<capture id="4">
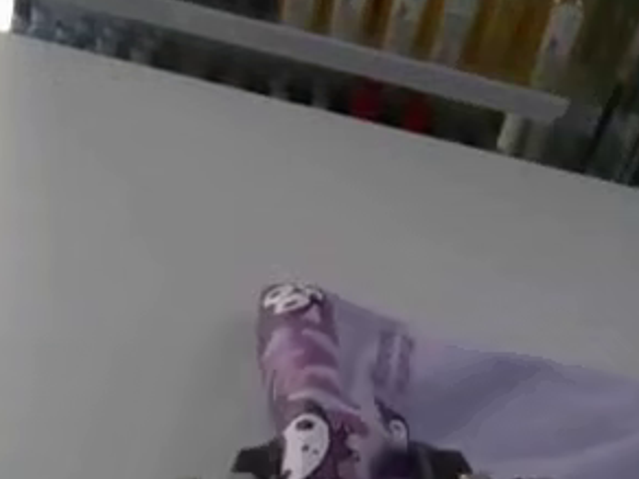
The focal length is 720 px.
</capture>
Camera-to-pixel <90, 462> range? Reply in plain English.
Close to 21.4 centimeters.
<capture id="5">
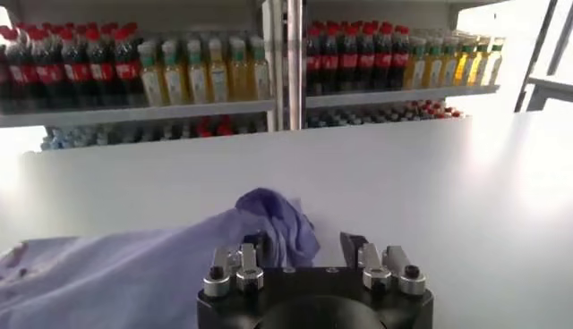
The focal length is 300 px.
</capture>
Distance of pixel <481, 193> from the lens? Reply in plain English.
Its depth is about 36.7 centimeters.
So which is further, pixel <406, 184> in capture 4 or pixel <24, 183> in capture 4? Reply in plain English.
It's pixel <406, 184> in capture 4.
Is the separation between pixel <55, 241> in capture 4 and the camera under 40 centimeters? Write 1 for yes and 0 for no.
1
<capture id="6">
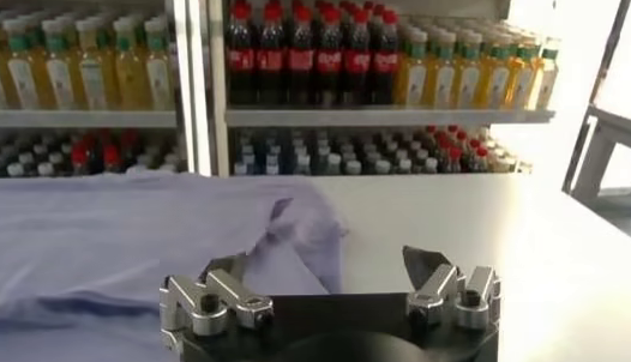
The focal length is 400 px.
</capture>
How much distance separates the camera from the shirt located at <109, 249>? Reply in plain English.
34.1 centimeters.
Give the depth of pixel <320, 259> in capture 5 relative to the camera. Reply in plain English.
The depth is 27.1 centimeters.
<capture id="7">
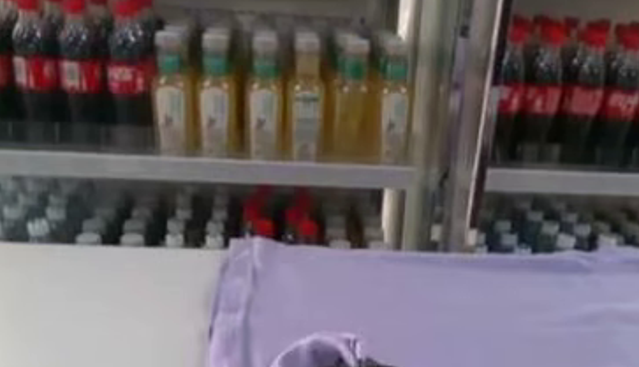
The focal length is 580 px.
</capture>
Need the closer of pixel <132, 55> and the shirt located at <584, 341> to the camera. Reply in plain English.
The shirt located at <584, 341> is closer to the camera.
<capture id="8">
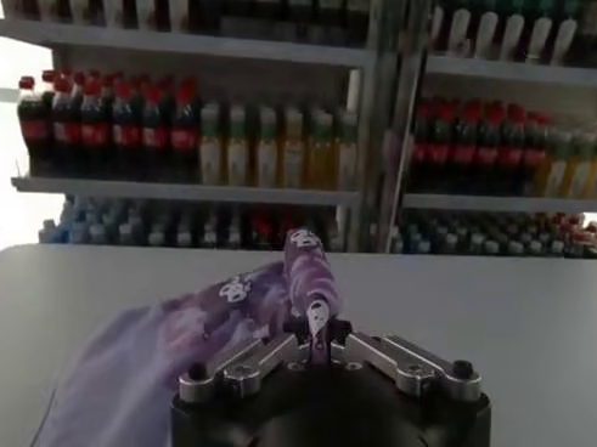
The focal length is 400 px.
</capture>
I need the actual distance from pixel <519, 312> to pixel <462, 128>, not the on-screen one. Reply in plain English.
Just about 75.5 centimeters.
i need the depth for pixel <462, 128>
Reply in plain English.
Depth: 110.2 centimeters.
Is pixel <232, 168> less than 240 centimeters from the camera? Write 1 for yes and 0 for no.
1
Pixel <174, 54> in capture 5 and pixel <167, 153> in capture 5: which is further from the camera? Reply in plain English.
Pixel <174, 54> in capture 5 is the farther one.
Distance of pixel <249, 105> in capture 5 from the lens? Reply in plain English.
103.0 centimeters.
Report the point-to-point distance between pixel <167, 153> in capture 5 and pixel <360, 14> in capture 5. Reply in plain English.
It comes to 122.3 centimeters.
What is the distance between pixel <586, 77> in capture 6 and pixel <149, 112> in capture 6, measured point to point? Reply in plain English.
Around 111.9 centimeters.
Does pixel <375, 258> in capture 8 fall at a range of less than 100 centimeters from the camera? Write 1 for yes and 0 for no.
1
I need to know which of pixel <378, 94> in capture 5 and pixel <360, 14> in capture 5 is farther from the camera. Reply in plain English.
Pixel <360, 14> in capture 5 is deeper.
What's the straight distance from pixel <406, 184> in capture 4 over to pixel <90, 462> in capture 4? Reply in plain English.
Just about 28.6 centimeters.
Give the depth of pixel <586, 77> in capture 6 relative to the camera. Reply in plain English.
It's roughly 104.1 centimeters from the lens.
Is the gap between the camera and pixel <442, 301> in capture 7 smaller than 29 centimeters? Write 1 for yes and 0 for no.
0
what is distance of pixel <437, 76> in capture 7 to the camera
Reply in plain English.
About 90.8 centimeters from the camera.
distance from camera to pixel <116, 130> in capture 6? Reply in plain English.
About 112.8 centimeters.
